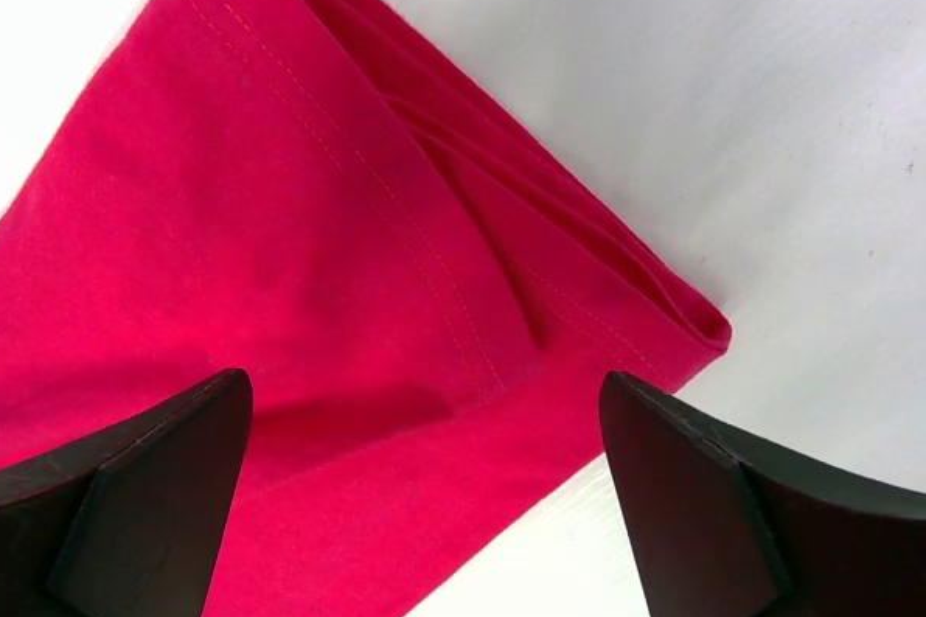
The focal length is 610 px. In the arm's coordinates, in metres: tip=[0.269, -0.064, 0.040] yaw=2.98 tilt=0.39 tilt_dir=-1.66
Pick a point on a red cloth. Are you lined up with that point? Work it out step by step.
Red cloth: at (278, 191)
Where the gripper would land: (418, 309)
Offset right in the image ≈ -0.038 m
Offset up in the image ≈ 0.034 m
Image right, in the arm's axes = (cos(yaw), sin(yaw)) = (cos(2.98), sin(2.98)) = (-0.987, 0.161)
Image up, in the arm's axes = (-sin(yaw), cos(yaw)) = (-0.161, -0.987)
Move = offset right * image right + offset up * image up = -0.038 * (-0.987, 0.161) + 0.034 * (-0.161, -0.987) = (0.032, -0.040) m
Goal = tip + move = (0.269, -0.064) + (0.032, -0.040) = (0.301, -0.104) m
Length of the move = sqrt(0.032^2 + (-0.040)^2) = 0.051 m
Lined up (within 0.02 m)? 0.051 >= 0.02, so no
